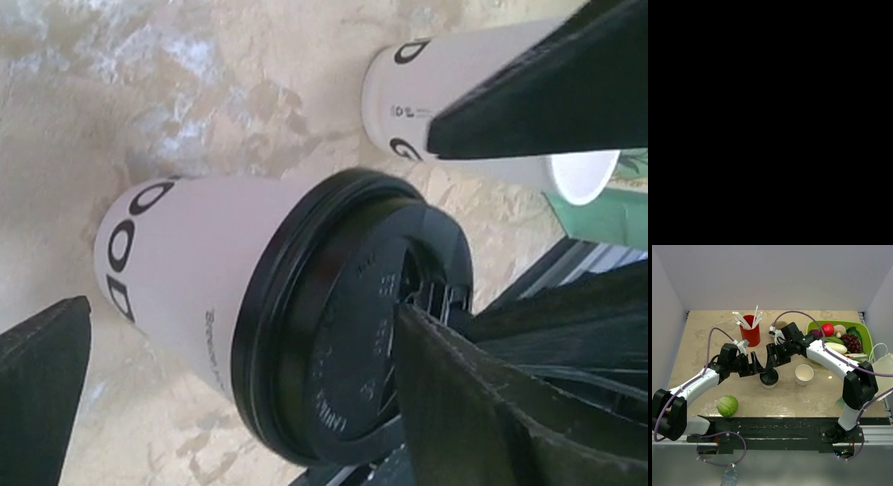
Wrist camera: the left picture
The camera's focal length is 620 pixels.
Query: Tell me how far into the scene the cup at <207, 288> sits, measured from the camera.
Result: 0.171 metres
